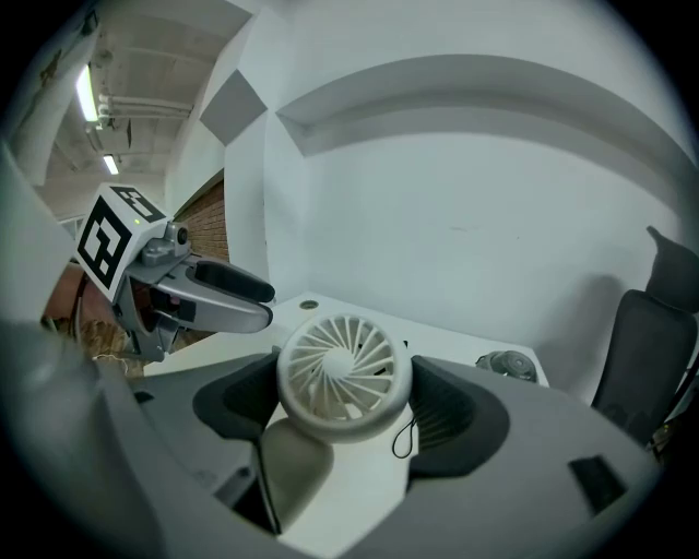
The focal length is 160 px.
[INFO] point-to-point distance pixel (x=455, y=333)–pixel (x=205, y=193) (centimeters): 230.8
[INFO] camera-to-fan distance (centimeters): 6.4
